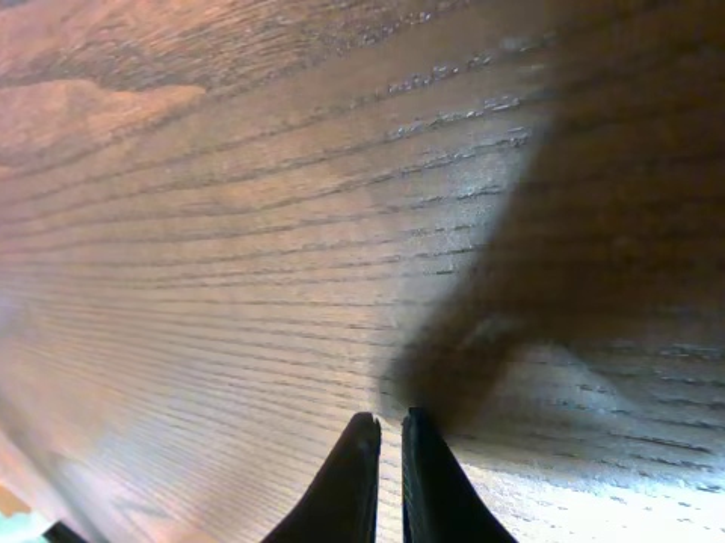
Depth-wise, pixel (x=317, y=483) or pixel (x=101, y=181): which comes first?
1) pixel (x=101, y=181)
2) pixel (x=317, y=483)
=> 2
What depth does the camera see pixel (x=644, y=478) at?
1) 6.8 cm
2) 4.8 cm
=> 1
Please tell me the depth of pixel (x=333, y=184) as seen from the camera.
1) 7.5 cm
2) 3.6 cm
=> 1
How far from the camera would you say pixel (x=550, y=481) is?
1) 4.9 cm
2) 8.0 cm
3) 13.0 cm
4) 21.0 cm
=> 2
